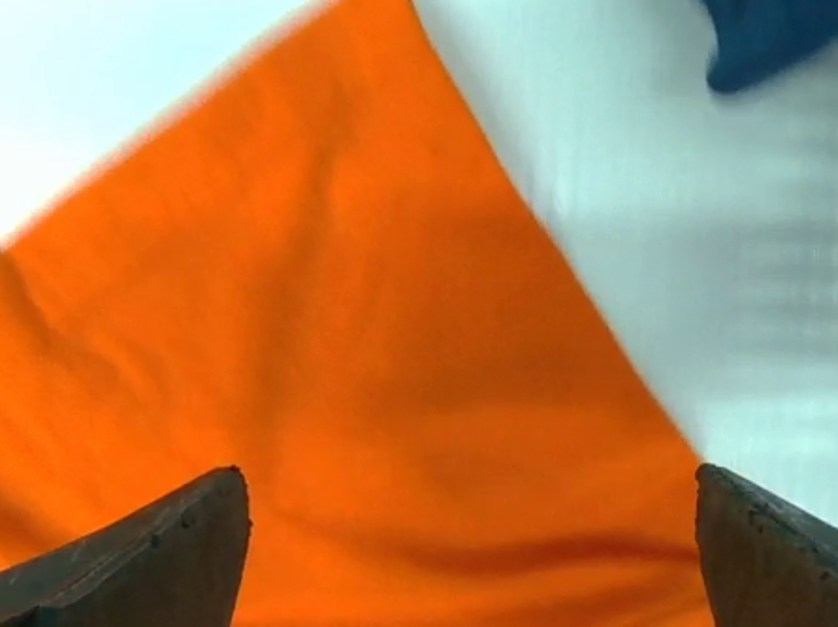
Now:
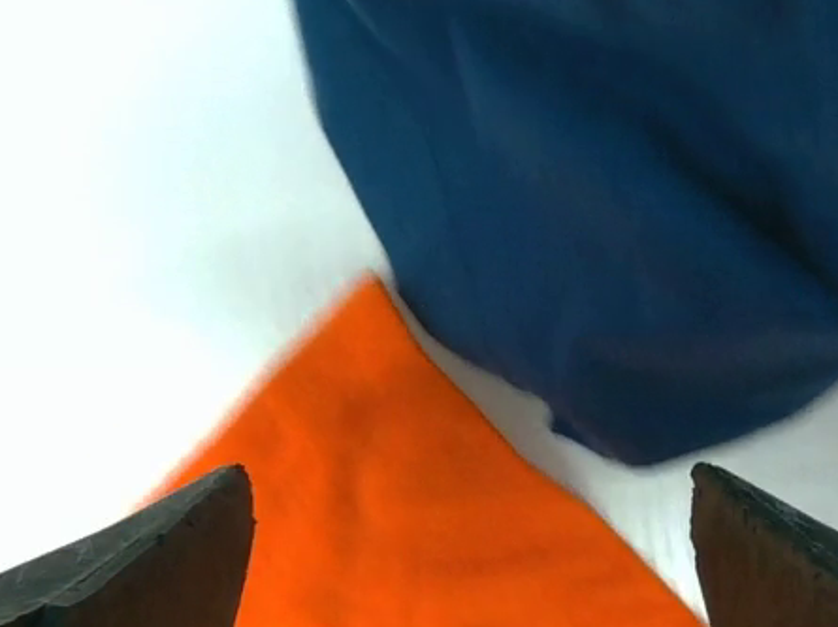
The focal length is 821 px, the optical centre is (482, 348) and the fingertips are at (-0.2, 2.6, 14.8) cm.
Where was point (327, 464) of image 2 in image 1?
[305, 152]
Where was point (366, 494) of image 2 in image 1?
[338, 189]
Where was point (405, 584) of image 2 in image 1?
[364, 297]
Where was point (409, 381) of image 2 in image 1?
[402, 76]
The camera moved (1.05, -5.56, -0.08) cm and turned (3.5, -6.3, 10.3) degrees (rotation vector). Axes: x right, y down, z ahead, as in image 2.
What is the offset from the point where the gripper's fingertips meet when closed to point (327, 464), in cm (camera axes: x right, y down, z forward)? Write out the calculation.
Match in image 1: (305, 152)
Lens distortion: small
Corrected for the turn = (305, 152) rotated by (-3.5, 6.3, -10.3) degrees = (372, 233)
Parallax in y = 233 − 464 = -231 px
Pixels from centre = 233 − 348 = -115 px
Depth = (focal length × move down − pixels from centre × move ahead) ÷ parallax = (821 × (-5.56) − (-115) × (-0.08)) ÷ (-231) = (-4564.76 − 9.2) ÷ (-231) = -4573.96 ÷ (-231) = 19.8 cm
Right of the camera = (x − centre x) × depth ÷ focal length = (327 − 482) × 19.8 ÷ 821 = -3.7 cm
Down from the camera = (y − centre y) × depth ÷ focal length = (464 − 348) × 19.8 ÷ 821 = 2.8 cm
Offset = (right, down, depth) − fingertips = (-3.7, 2.8, 19.8) − (-0.2, 2.6, 14.8) = (-3.5, 0.2, 5.0) cm
Between the fingers? no
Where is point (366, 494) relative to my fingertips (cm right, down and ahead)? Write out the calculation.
Match in image 1: (338, 189)
Lens distortion: small
Corrected for the turn = (338, 189) rotated by (-3.5, 6.3, -10.3) degrees = (409, 262)
Parallax in y = 262 − 494 = -232 px
Pixels from centre = 262 − 348 = -86 px
Depth = (focal length × move down − pixels from centre × move ahead) ÷ parallax = (821 × (-5.56) − (-86) × (-0.08)) ÷ (-232) = (-4564.76 − 6.88) ÷ (-232) = -4571.64 ÷ (-232) = 19.7 cm
Right of the camera = (x − centre x) × depth ÷ focal length = (366 − 482) × 19.7 ÷ 821 = -2.8 cm
Down from the camera = (y − centre y) × depth ÷ focal length = (494 − 348) × 19.7 ÷ 821 = 3.5 cm
Offset = (right, down, depth) − fingertips = (-2.8, 3.5, 19.7) − (-0.2, 2.6, 14.8) = (-2.6, 0.9, 4.9) cm
Between the fingers? no
